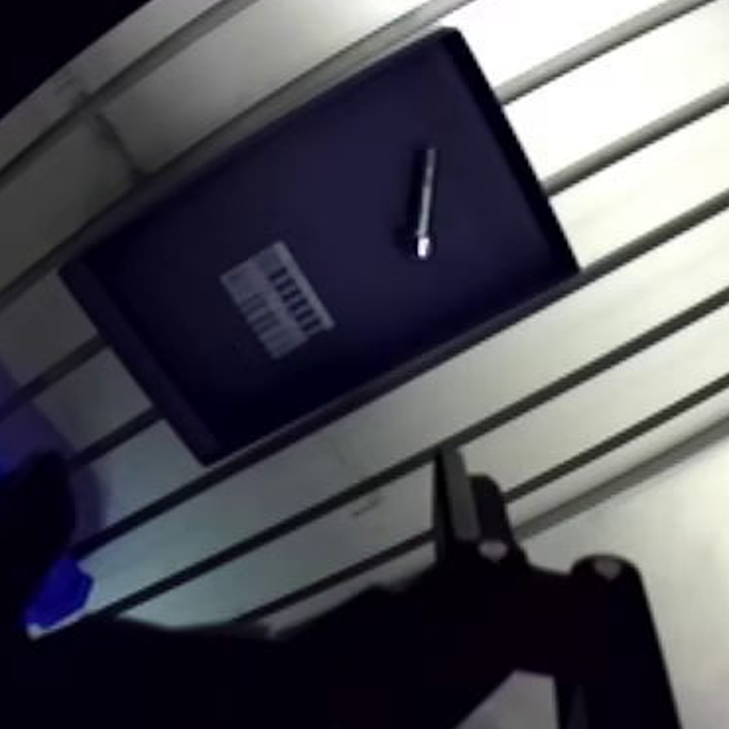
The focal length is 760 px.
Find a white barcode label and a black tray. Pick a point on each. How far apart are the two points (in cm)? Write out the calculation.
White barcode label: pixel (268, 286), depth ~ 35.8 cm
Black tray: pixel (300, 203), depth ~ 34.1 cm
Gap in the image plane ~ 4.0 cm
Depth gap = 35.8 - 34.1 = 1.7 cm
Straight-line distance = sqrt(gap in the image plane**2 + depth gap**2) = sqrt(4.0**2 + 1.7**2) = 4.3 cm
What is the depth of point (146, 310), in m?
0.36
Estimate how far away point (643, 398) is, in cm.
40.2
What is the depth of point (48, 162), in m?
0.33
